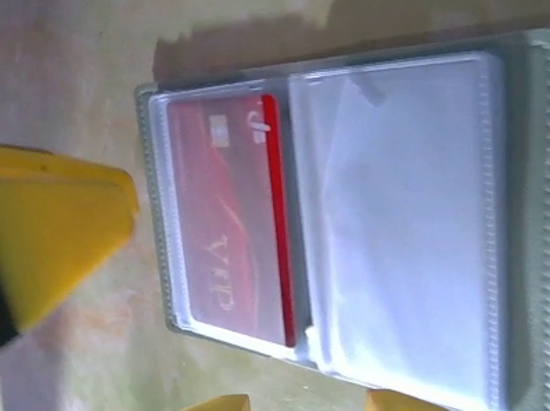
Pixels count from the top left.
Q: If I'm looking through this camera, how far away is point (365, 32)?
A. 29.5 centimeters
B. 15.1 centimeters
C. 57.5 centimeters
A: B.
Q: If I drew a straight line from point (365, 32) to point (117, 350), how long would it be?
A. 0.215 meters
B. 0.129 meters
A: A.
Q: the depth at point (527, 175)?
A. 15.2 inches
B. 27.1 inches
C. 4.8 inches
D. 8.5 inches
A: C.
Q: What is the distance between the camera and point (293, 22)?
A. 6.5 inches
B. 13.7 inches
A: A.
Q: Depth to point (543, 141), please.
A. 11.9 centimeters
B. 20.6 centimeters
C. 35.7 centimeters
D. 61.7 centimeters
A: A.
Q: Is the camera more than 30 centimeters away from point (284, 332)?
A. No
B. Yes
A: A.
